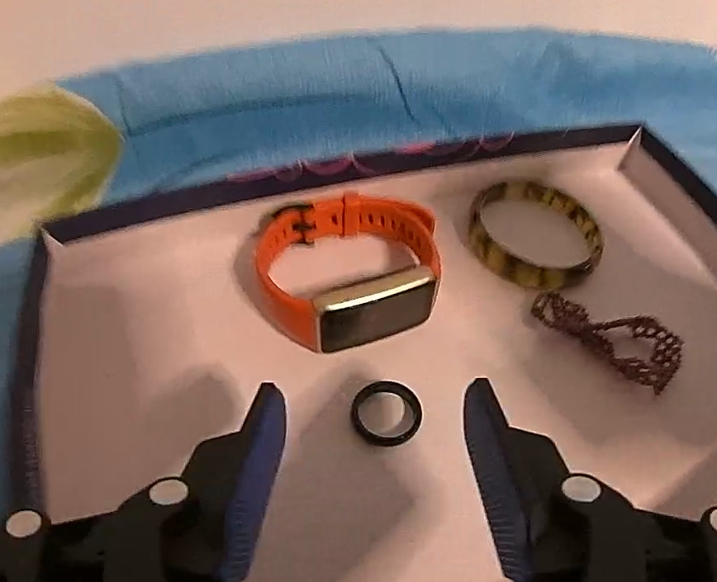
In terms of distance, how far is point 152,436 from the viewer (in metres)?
0.148

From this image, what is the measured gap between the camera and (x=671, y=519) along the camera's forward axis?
71 mm

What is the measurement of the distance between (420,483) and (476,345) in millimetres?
56

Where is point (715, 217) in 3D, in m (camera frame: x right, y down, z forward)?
(0.176, -0.034, 0.204)

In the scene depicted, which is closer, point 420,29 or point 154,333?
point 154,333

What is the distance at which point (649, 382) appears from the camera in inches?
6.43

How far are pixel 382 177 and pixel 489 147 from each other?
5.2cm

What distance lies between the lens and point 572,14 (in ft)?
0.915

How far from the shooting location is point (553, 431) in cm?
15.6

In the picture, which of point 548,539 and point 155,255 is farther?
point 155,255

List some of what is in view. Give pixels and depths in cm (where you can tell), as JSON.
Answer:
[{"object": "mottled yellow bangle", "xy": [536, 241]}, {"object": "dark beaded bracelet", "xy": [613, 348]}, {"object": "shallow white-floored tray", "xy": [105, 328], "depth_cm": 17.1}, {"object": "small black ring", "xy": [386, 412]}, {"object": "orange watch band", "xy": [349, 282]}]

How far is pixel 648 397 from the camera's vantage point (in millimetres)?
163

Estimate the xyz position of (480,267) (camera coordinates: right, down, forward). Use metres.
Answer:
(0.049, -0.009, 0.200)

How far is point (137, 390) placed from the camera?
157 mm

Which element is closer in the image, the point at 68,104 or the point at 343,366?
the point at 343,366

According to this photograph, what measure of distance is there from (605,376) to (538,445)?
0.095 m

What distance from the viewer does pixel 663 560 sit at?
6.3 cm

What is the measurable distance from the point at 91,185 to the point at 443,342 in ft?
0.645
